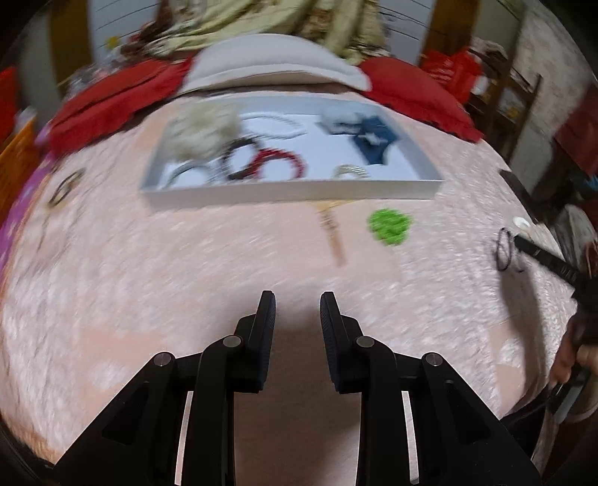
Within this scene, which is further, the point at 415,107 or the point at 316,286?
the point at 415,107

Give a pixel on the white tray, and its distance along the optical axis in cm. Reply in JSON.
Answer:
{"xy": [292, 191], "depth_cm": 21.2}

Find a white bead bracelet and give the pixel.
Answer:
(280, 125)

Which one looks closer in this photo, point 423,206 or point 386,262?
point 386,262

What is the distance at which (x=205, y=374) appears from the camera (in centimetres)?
6.1

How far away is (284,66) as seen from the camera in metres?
0.35

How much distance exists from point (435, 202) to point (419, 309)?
0.504ft

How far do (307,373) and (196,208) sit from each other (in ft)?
0.58

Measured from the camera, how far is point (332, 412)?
0.411ft

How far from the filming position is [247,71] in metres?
0.35

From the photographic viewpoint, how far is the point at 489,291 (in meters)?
0.19

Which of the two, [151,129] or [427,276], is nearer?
[427,276]

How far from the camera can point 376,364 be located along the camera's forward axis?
0.07 meters

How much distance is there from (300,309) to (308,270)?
0.113 ft

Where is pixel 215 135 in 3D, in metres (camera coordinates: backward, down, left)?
(-0.242, -0.130, 0.096)

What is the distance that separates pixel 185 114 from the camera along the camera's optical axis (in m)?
0.25

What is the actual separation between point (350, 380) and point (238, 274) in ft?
0.42

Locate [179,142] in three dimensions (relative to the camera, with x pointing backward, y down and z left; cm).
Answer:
(-22.5, -11.9, 13.6)

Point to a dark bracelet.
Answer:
(239, 157)

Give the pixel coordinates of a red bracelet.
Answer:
(280, 159)

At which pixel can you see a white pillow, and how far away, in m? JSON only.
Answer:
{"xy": [277, 64], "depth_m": 0.350}

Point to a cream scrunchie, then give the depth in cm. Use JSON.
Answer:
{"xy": [202, 135], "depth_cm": 23.5}

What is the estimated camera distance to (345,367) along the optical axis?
70 mm
